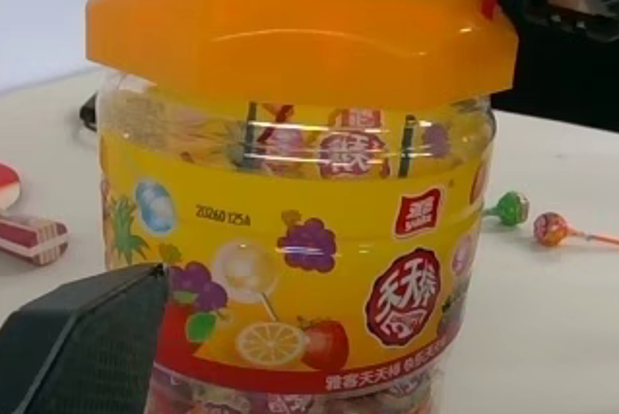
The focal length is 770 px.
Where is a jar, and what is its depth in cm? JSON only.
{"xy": [299, 127], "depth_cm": 21.0}
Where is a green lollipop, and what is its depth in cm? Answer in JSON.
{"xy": [511, 210], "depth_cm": 55.4}
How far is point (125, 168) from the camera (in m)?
0.233
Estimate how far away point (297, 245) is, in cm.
22.3
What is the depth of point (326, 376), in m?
0.246
